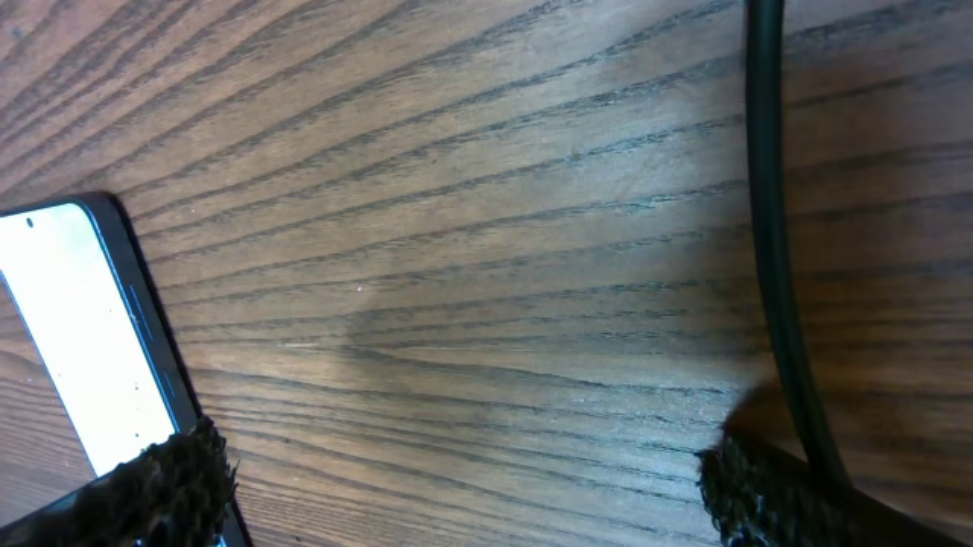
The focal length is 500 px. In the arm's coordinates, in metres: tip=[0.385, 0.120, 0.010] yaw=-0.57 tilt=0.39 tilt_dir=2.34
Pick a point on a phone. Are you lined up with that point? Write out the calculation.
Phone: at (76, 280)
Where the gripper would land: (517, 391)
Gap right in the image ~ -0.150 m
Gap up in the image ~ 0.008 m
Image right, in the arm's axes = (cos(yaw), sin(yaw)) = (cos(-0.57), sin(-0.57)) = (0.842, -0.540)
Image up, in the arm's axes = (-sin(yaw), cos(yaw)) = (0.540, 0.842)
Move = gap right * image right + gap up * image up = -0.150 * (0.842, -0.540) + 0.008 * (0.540, 0.842) = (-0.122, 0.088) m
New position = tip + move = (0.385, 0.120) + (-0.122, 0.088) = (0.263, 0.208) m
Distance to move = sqrt((-0.122)**2 + 0.088**2) = 0.150 m
Lined up (within 0.02 m)? 0.150 >= 0.02, so no
